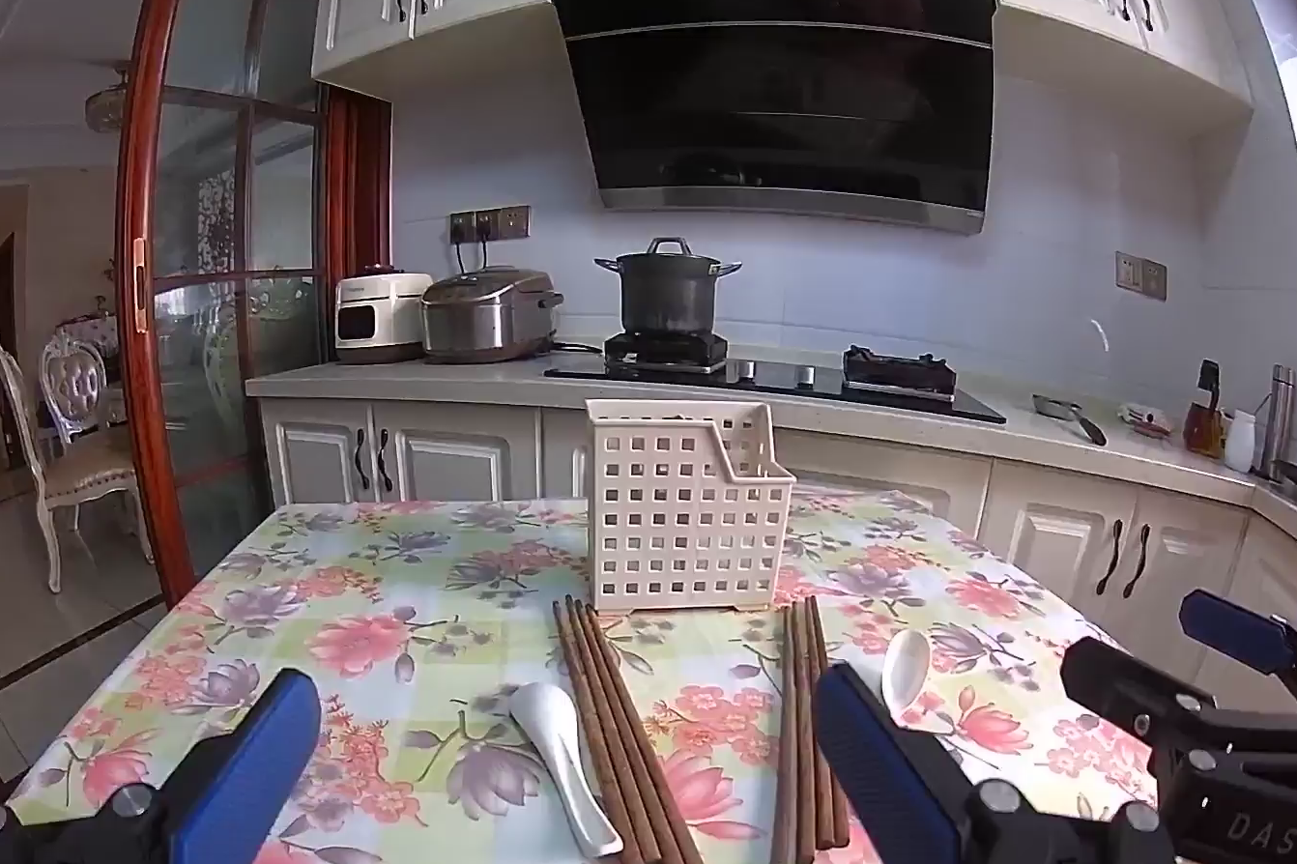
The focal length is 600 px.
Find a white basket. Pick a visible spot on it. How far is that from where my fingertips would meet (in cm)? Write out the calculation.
Where the fingertips would meet: pixel (565, 662), depth ≈ 13.1 cm
White basket: pixel (690, 487), depth ≈ 40.6 cm
Ahead = object depth - fingertip depth = 40.6 - 13.1 = 27.5 cm
Right of the fingertips ≈ 8.6 cm
Down from the fingertips ≈ -4.8 cm
Distance = √(ahead² + right² + down²) = √(27.5² + 8.6² + (-4.8)²) = 29.2 cm
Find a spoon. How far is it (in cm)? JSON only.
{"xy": [545, 714], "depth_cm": 30.9}
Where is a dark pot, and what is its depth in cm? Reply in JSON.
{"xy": [668, 291], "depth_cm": 106.4}
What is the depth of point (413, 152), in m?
1.549
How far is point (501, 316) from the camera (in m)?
1.245
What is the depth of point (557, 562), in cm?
52.9
